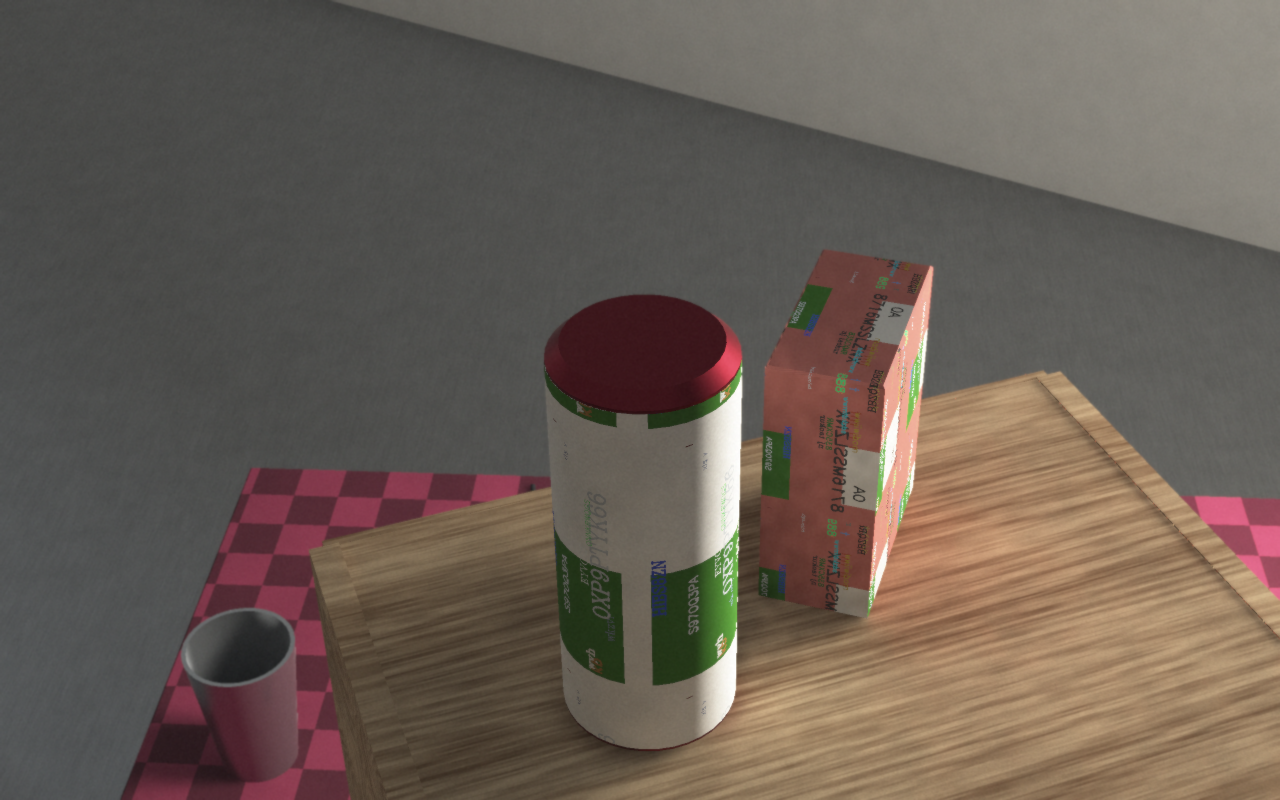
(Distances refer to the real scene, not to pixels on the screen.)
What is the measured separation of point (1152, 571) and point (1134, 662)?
0.045m

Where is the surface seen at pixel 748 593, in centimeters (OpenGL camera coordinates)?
(3.6, -6.4, -59.4)

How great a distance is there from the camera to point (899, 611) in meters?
0.585

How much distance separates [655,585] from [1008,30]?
3.226m

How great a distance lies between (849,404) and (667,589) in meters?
0.085

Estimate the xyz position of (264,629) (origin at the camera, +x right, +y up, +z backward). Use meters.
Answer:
(-0.260, -0.159, -1.238)

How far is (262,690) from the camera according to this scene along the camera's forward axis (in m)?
1.186

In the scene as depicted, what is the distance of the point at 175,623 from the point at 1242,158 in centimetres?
213.7

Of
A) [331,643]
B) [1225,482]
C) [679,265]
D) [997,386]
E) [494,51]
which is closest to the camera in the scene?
[331,643]

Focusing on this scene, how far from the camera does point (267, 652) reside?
1248 mm

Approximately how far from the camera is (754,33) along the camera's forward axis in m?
3.869

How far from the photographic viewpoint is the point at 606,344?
0.476 m

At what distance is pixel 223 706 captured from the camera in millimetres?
1189

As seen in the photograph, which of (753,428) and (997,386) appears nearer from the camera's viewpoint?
(997,386)

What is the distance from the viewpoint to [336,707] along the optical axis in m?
0.653

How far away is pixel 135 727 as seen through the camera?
2510 mm

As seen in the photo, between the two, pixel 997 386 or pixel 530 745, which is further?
pixel 997 386
